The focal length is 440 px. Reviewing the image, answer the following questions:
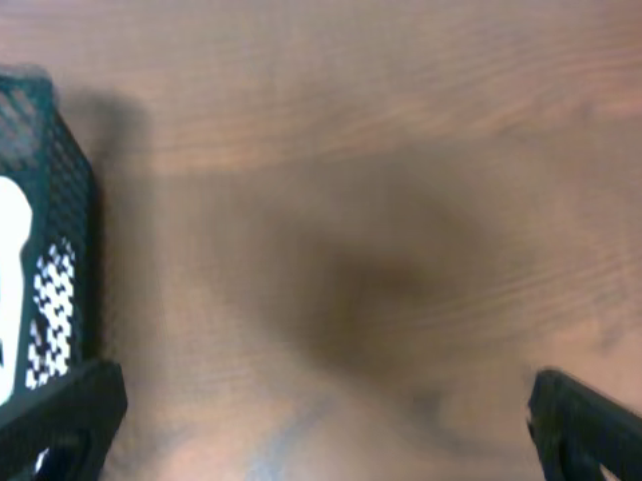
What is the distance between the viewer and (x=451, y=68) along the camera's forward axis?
0.372 m

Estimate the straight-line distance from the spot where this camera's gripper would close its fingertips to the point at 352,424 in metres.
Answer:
0.178

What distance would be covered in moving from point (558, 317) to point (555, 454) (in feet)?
0.728

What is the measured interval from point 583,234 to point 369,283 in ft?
0.515

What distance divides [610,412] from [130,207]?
0.317 m

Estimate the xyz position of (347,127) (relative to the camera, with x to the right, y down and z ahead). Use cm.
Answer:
(2.1, -9.1, 34.8)

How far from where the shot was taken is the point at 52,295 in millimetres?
238

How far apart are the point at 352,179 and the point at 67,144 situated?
0.645 feet

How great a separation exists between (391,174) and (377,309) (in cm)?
10.6

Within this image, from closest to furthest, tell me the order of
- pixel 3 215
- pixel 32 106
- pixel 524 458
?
pixel 524 458
pixel 32 106
pixel 3 215

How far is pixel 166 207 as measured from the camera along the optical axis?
0.320 m

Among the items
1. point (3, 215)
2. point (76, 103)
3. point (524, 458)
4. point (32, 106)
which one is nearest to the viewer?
point (524, 458)

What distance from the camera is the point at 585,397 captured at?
0.252 ft

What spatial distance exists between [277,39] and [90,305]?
27.3 centimetres

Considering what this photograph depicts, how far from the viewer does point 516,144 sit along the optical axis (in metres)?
0.337

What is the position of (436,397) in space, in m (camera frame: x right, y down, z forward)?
(0.070, 0.095, 0.261)

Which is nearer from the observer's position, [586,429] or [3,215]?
[586,429]

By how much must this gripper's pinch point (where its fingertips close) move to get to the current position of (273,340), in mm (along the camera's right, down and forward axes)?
(-31, 29, 183)

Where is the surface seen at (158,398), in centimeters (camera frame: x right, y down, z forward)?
(-9.9, 9.6, 26.4)

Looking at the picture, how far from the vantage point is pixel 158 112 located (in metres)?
0.358

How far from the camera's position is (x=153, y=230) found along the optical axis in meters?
0.312

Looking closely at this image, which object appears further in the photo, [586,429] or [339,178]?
[339,178]

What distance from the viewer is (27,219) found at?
11.95 inches

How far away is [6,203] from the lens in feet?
1.011

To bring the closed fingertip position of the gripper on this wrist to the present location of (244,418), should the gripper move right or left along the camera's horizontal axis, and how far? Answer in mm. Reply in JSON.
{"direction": "left", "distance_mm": 46}

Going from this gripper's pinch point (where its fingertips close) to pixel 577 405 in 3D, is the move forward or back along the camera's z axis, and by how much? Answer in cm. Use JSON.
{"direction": "back", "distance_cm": 1.7}

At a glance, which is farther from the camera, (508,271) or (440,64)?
(440,64)
